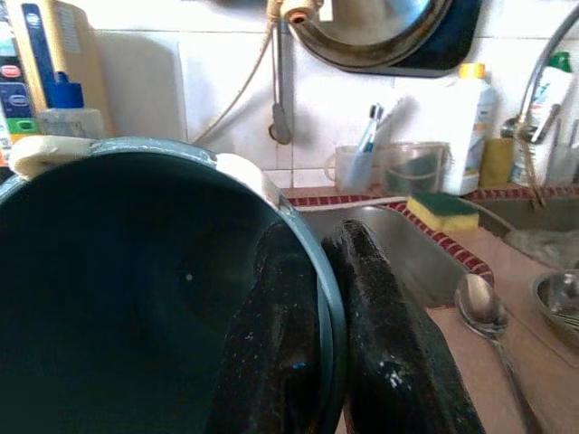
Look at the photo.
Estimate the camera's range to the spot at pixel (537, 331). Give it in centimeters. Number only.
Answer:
30
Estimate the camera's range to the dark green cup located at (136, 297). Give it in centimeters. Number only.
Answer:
13
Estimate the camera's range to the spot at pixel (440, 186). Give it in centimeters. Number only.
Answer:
66
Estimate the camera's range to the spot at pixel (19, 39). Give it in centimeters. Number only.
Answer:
40
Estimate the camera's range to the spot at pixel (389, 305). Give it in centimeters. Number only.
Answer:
6
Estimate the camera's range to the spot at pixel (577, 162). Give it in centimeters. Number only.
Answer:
71
